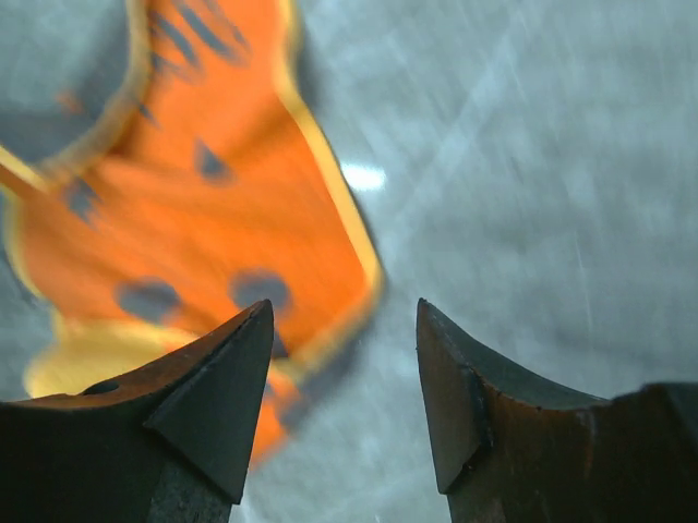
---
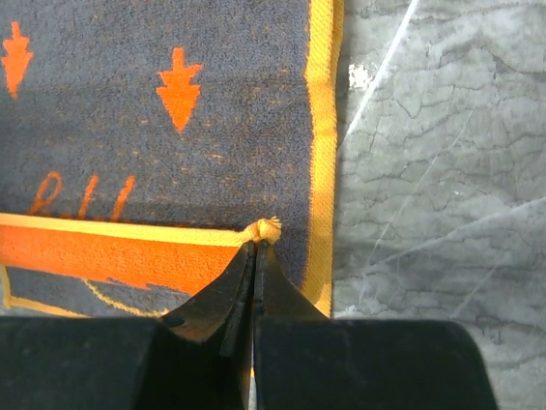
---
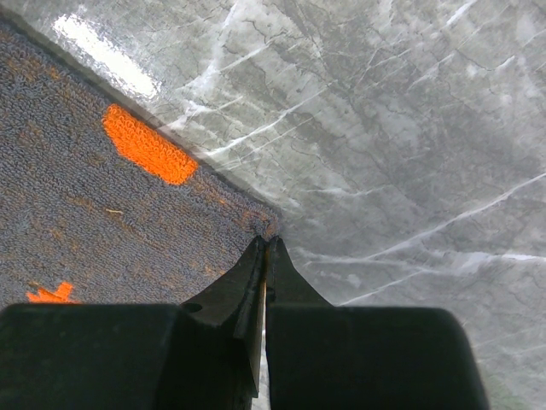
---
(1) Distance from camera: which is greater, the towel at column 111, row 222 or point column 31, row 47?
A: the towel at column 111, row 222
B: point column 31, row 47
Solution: A
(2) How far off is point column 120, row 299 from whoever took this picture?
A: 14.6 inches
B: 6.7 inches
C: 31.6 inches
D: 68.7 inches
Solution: B
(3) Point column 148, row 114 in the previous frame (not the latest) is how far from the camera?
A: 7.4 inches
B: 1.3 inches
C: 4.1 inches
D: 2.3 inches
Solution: A
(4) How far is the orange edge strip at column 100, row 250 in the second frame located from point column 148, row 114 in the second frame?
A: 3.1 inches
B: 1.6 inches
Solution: A
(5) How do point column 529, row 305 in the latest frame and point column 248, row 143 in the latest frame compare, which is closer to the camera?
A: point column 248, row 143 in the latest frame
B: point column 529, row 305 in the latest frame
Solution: A
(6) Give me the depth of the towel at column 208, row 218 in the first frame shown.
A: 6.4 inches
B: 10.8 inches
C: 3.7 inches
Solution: B
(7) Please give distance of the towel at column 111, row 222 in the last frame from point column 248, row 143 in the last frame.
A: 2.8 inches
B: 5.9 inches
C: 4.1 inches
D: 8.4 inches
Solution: A
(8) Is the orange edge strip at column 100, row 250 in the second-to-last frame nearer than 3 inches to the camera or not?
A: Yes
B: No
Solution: B
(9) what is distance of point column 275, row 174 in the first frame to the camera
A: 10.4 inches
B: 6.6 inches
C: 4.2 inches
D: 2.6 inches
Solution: A
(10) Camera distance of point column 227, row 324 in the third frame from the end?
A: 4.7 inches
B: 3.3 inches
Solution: A
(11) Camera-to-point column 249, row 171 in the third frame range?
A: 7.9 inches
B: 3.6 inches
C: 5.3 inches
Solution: C
